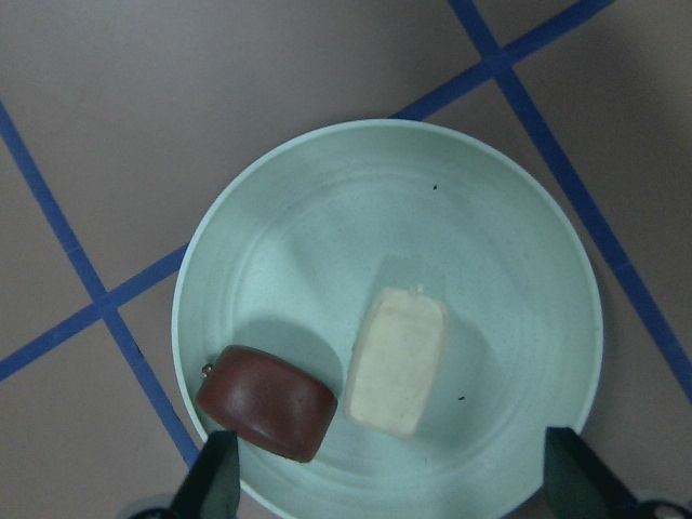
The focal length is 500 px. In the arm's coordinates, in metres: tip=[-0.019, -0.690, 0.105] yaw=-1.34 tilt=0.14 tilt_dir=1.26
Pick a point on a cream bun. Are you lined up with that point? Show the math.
Cream bun: at (396, 362)
Spot straight below the gripper: (392, 392)
Offset right in the picture ≈ 0.002 m
Offset up in the picture ≈ 0.012 m
Picture right, in the arm's axes = (cos(yaw), sin(yaw)) = (cos(-1.34), sin(-1.34)) = (0.229, -0.973)
Picture up, in the arm's axes = (-sin(yaw), cos(yaw)) = (0.973, 0.229)
Move = offset right × picture right + offset up × picture up = 0.002 × (0.229, -0.973) + 0.012 × (0.973, 0.229) = (0.012, 0.001) m
New position = tip + move = (-0.019, -0.690) + (0.012, 0.001) = (-0.007, -0.689) m
Distance to move = √(0.012² + 0.001²) = 0.012 m
Lined up (within 0.02 m)? 0.012 < 0.02, so yes
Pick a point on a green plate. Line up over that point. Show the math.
Green plate: at (518, 238)
Spot straight below the gripper: (392, 392)
Offset right in the picture ≈ 0.059 m
Offset up in the picture ≈ 0.065 m
Picture right, in the arm's axes = (cos(yaw), sin(yaw)) = (cos(-1.34), sin(-1.34)) = (0.229, -0.973)
Picture up, in the arm's axes = (-sin(yaw), cos(yaw)) = (0.973, 0.229)
Move = offset right × picture right + offset up × picture up = 0.059 × (0.229, -0.973) + 0.065 × (0.973, 0.229) = (0.077, -0.043) m
New position = tip + move = (-0.019, -0.690) + (0.077, -0.043) = (0.058, -0.733) m
Distance to move = √(0.077² + (-0.043)²) = 0.088 m
Lined up before moving (within 0.02 m)? 0.088 ≥ 0.02, so no
